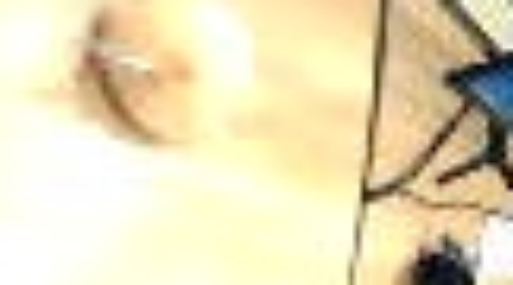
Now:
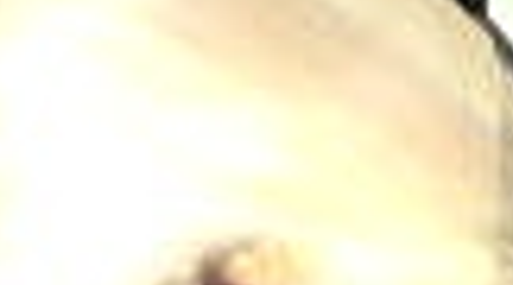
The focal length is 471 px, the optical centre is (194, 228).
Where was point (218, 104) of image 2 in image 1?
out of view
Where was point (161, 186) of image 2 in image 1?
out of view
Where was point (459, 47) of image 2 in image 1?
out of view
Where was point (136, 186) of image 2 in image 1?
out of view
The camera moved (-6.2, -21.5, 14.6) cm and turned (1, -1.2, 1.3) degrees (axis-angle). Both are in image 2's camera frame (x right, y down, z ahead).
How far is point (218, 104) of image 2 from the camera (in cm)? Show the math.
Same point in image 1: out of view, so can't triangulate
Estimated depth ≈ 26.1 cm
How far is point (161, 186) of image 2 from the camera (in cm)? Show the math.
Same point in image 1: out of view, so can't triangulate
Estimated depth ≈ 24.2 cm
